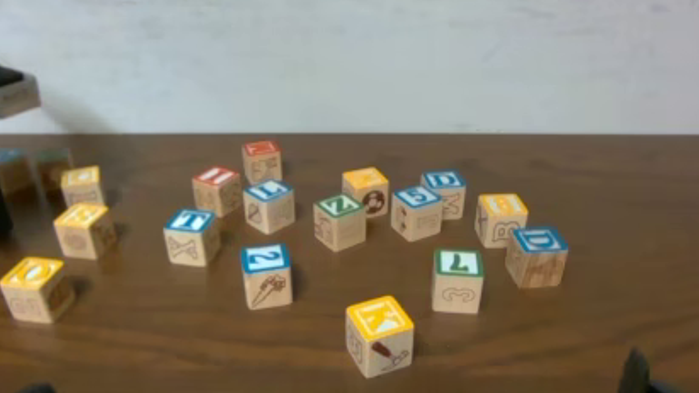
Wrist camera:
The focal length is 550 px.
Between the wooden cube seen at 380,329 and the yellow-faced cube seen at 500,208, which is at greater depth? yellow-faced cube
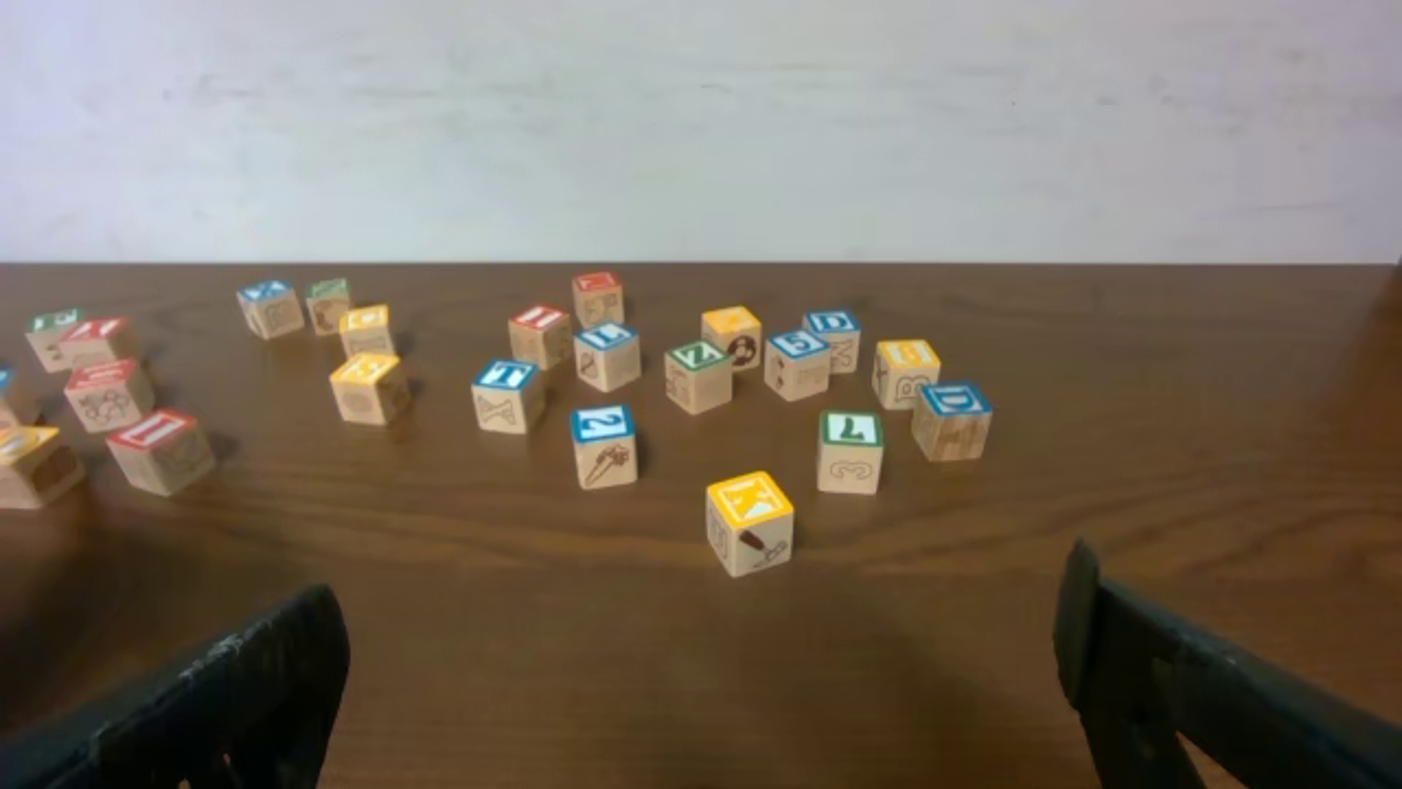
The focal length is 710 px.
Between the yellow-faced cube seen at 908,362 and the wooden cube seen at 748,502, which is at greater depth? yellow-faced cube
